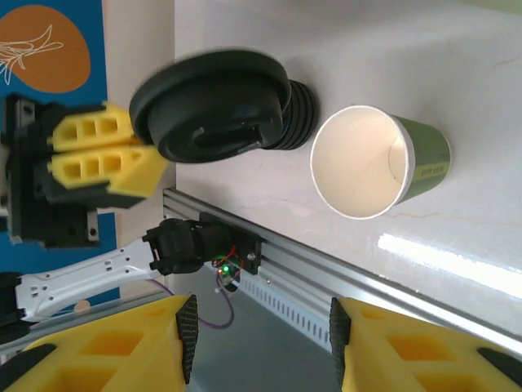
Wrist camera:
Give your best guess for how wide the cup at (373,158) is. Don't use digits.
Answer: eleven centimetres
Checking: how far is the cup at (373,158) from my camera right now? Don't use digits.
Answer: thirty-two centimetres
